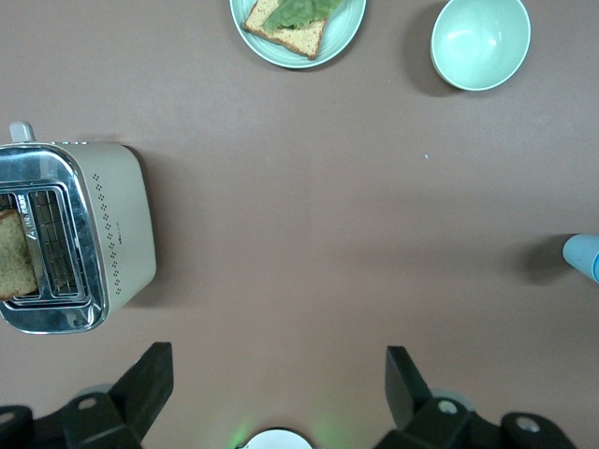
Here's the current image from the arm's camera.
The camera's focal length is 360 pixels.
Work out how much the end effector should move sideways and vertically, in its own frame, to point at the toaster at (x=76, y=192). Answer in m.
left by 0.267 m; up by 0.082 m
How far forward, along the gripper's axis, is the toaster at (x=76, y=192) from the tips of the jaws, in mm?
284 mm
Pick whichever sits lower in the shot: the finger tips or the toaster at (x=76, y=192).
the finger tips
